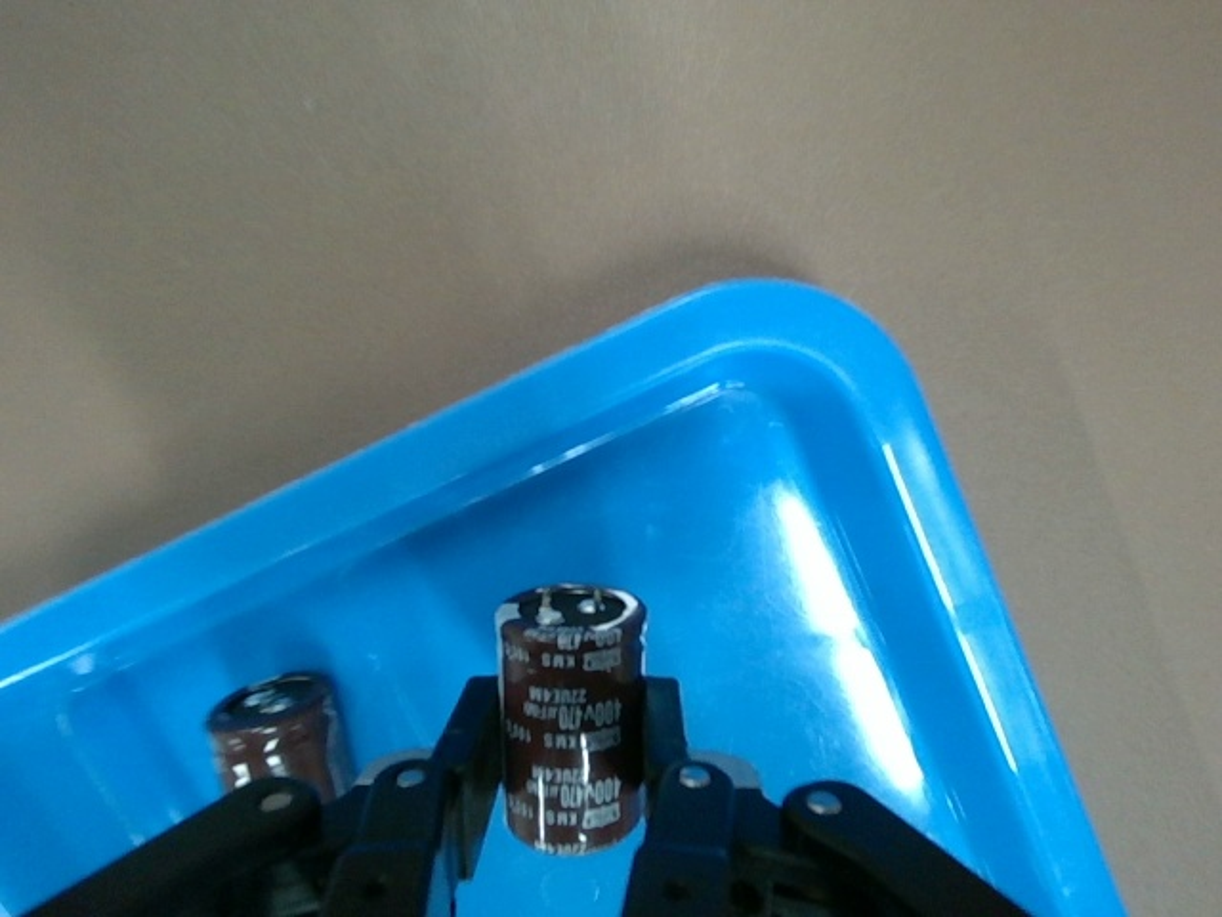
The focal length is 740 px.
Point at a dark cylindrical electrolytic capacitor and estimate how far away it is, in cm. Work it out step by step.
Location: (569, 639)
Edge pixels: (570, 585), (570, 853)
Apparent span = 853 - 585 = 268 px
True span ~ 5.1 cm
Distance = focal length * true span / apparent span = 740 * 5.1 / 268 = 14.1 cm
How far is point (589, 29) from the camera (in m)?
0.168
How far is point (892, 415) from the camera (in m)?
0.149
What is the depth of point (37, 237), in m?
0.183
